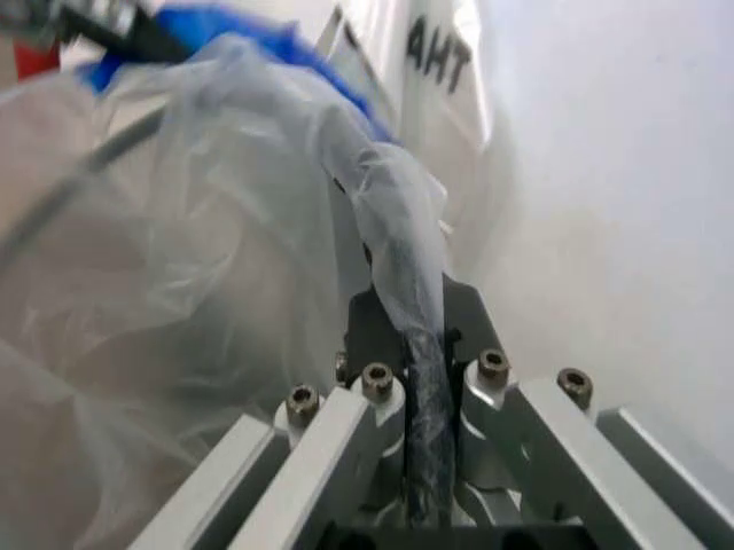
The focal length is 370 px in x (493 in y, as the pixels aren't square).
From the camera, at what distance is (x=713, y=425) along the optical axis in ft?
1.012

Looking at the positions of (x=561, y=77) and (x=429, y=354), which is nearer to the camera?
(x=429, y=354)

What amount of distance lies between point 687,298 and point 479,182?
0.183 meters

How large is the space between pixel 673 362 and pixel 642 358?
0.071ft

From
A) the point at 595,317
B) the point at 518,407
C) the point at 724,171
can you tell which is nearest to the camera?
the point at 518,407

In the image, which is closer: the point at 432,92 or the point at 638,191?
the point at 638,191

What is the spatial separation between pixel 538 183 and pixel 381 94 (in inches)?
6.51

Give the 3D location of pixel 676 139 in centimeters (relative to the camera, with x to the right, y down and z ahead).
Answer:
(24.4, -8.1, 28.4)

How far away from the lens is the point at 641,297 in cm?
31.7

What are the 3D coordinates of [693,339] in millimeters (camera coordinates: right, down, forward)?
(276, 39, 304)

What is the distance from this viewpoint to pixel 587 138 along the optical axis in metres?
0.315

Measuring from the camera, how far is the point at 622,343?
0.332m

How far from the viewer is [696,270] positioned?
29.4 centimetres

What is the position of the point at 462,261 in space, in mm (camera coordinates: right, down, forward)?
(107, -13, 397)

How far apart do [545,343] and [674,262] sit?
0.382 ft

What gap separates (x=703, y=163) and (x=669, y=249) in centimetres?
5.3

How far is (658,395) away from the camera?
32.5 cm

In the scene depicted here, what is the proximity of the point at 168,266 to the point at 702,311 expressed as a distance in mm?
391

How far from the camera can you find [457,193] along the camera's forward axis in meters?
0.364

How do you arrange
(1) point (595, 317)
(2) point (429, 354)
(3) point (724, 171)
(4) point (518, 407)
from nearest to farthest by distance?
1. (4) point (518, 407)
2. (2) point (429, 354)
3. (3) point (724, 171)
4. (1) point (595, 317)

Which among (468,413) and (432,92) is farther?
(432,92)

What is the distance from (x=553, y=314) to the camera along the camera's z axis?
359 mm

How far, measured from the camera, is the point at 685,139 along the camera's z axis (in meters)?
0.281
